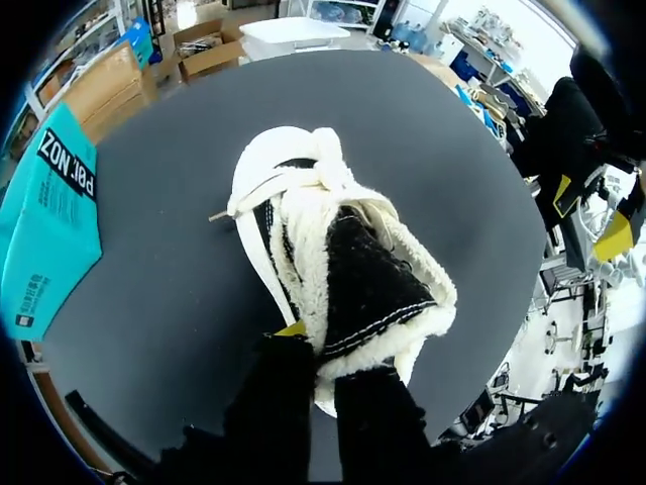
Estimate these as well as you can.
quick check: the spot at column 485, row 153 or the spot at column 238, row 152 closer to cam? Answer in a sentence.

I'd say the spot at column 238, row 152.

quick check: the spot at column 412, row 95 or the spot at column 416, row 162 closer to cam? Answer in a sentence.

I'd say the spot at column 416, row 162.

quick check: the spot at column 420, row 187 or the spot at column 144, row 207 closer to cam? Answer in a sentence.

I'd say the spot at column 144, row 207.

